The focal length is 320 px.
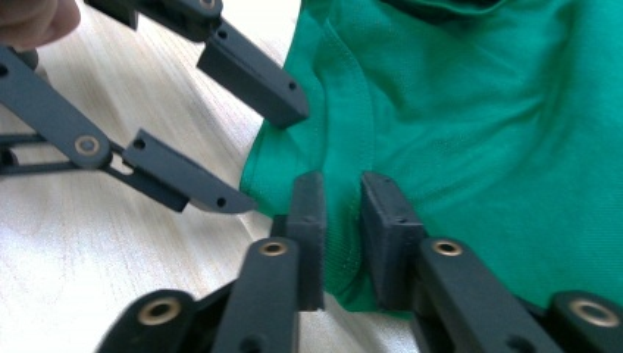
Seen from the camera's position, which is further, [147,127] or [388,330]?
[147,127]

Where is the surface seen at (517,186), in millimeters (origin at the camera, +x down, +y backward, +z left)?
(3, -98, -64)

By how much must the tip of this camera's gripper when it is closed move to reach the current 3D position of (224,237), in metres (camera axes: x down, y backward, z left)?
(0.016, -0.008, 0.042)

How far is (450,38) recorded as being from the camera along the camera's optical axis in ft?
0.42

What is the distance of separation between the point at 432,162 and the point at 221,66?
0.08m

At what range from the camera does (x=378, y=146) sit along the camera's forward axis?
0.11m

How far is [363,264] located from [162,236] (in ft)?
0.26

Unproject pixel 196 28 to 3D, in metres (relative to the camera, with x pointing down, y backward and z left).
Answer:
(-0.049, -0.105, 0.038)

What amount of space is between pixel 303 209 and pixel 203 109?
9.3cm

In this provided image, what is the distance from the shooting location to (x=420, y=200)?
101 mm

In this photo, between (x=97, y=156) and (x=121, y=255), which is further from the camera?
(x=121, y=255)

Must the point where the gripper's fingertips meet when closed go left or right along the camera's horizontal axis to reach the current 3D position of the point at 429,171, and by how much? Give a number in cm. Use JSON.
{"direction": "right", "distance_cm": 3.0}

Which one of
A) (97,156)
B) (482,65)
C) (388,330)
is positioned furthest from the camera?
(482,65)

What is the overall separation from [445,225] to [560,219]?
32 millimetres

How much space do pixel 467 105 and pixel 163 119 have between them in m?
0.13

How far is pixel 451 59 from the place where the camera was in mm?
128

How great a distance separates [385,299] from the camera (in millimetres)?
76

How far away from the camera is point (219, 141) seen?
13.9 centimetres

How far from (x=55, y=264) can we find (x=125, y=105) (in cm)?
7.4

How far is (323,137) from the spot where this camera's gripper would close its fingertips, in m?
0.02

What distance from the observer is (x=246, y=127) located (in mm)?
143

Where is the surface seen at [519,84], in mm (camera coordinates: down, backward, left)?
(-33, -116, -76)

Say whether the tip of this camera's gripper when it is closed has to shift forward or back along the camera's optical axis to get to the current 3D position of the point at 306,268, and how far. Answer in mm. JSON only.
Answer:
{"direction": "back", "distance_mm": 40}

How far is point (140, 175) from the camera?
9.4cm

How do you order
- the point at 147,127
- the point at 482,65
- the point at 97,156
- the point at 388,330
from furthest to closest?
the point at 147,127, the point at 482,65, the point at 388,330, the point at 97,156

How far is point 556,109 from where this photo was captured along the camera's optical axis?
0.11 meters
